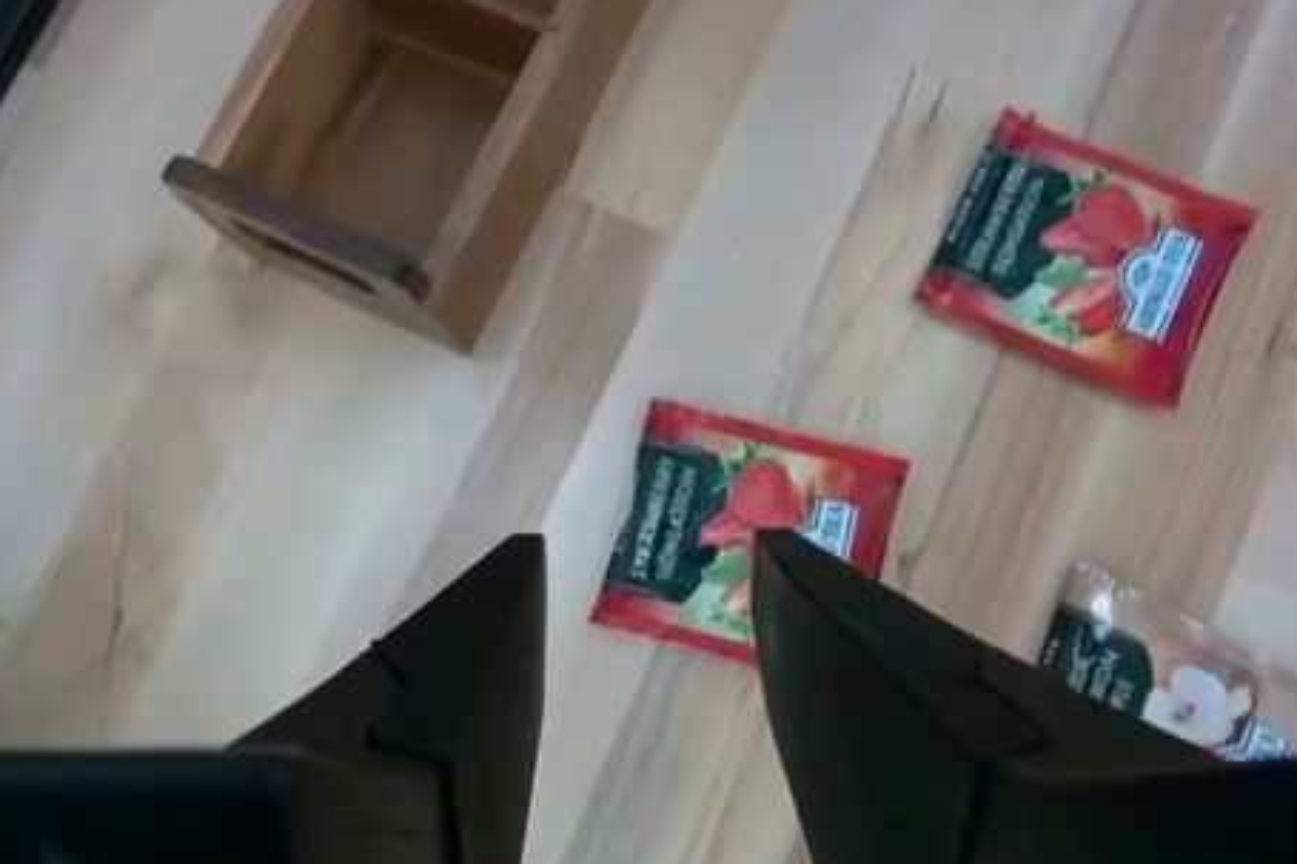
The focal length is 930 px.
Query: In the real world, how wide is the red sachet seen at [1087, 249]?
A. 3.8 cm
B. 7.4 cm
C. 14.3 cm
Result: B
